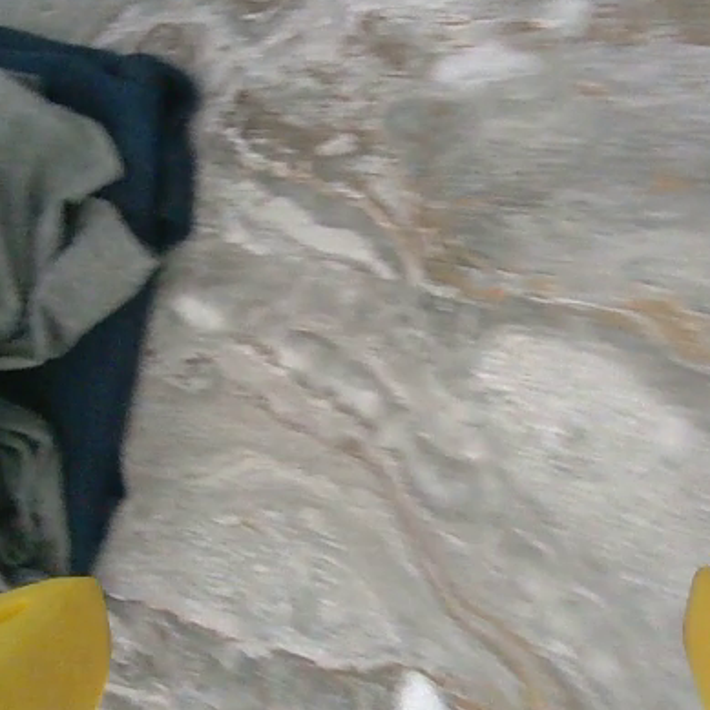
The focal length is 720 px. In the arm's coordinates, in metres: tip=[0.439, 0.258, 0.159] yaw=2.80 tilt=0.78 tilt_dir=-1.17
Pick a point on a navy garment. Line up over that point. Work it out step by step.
Navy garment: pixel (137, 95)
Spot straight below the gripper: (659, 494)
Gap right in the image ≈ -0.188 m
Gap up in the image ≈ 0.158 m
Image right, in the arm's axes = (cos(yaw), sin(yaw)) = (cos(2.80), sin(2.80)) = (-0.942, 0.335)
Image up, in the arm's axes = (-sin(yaw), cos(yaw)) = (-0.335, -0.942)
Move = gap right · image right + gap up · image up = -0.188 · (-0.942, 0.335) + 0.158 · (-0.335, -0.942) = (0.124, -0.212) m
Goal = tip + move = (0.439, 0.258) + (0.124, -0.212) = (0.563, 0.046) m
Length of the move = √(0.124² + (-0.212)²) = 0.246 m
Lined up before the move (within 0.02 m)? 0.246 ≥ 0.02, so no
